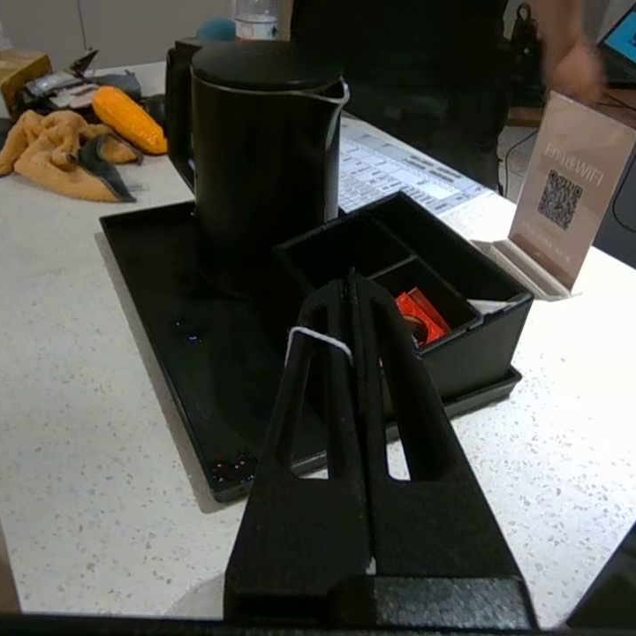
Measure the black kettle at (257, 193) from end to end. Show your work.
Actual size ≈ 21.1 cm
Endpoints: (257, 41), (257, 293)
Size in pixels = 293 − 41 = 252 px
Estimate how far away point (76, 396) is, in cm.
42.4
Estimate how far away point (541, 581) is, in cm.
31.7
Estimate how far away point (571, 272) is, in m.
0.51
